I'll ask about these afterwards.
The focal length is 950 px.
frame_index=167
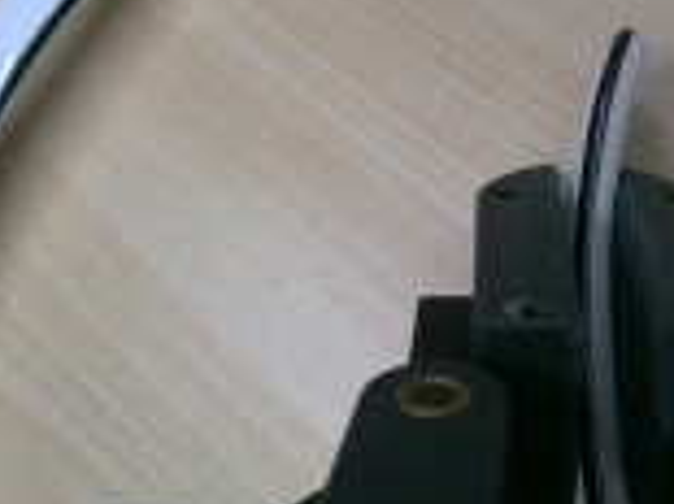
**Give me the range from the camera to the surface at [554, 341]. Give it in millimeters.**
73 mm

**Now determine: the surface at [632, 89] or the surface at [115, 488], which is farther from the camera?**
the surface at [115, 488]

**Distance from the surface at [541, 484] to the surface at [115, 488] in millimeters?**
81 mm

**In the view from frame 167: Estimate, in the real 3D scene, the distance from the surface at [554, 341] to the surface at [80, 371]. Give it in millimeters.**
92 mm

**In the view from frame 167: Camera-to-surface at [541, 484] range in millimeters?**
76 mm

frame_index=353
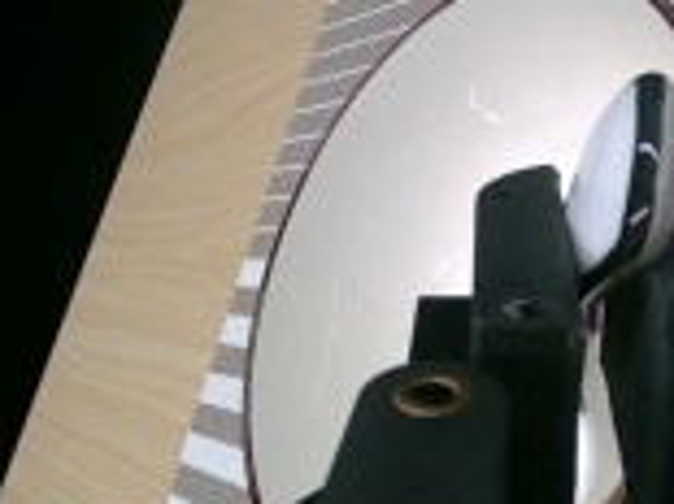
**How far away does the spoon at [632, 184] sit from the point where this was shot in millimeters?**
83 mm

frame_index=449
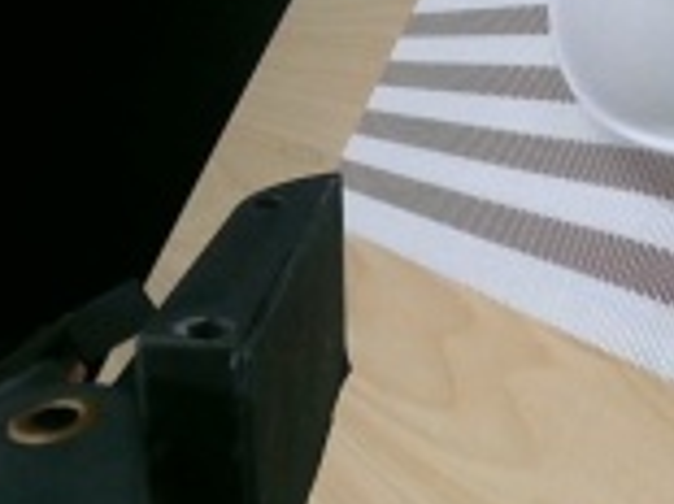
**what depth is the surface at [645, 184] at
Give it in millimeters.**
217 mm

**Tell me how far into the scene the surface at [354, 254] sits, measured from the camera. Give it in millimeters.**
346 mm

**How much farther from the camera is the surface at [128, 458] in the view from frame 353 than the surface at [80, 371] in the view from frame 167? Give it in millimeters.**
264 mm

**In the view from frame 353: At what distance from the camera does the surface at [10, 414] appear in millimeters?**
1111 mm

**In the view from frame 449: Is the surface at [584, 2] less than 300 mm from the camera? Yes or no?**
yes

